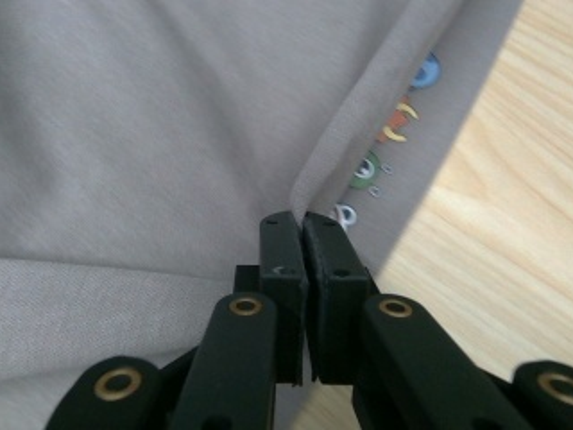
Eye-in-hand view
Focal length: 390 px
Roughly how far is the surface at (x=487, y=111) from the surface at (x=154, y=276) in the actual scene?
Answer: Approximately 5.1 inches
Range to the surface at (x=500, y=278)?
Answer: Approximately 5.0 inches
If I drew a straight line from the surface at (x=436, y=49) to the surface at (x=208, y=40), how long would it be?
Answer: Approximately 3.4 inches
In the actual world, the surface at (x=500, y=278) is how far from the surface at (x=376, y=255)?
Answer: Approximately 1.8 inches
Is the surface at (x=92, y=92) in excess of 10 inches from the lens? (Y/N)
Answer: N
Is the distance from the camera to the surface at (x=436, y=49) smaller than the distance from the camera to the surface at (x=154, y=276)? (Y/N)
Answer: N
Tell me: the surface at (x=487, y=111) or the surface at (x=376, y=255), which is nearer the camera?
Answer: The surface at (x=376, y=255)
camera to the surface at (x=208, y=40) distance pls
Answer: Approximately 5.8 inches
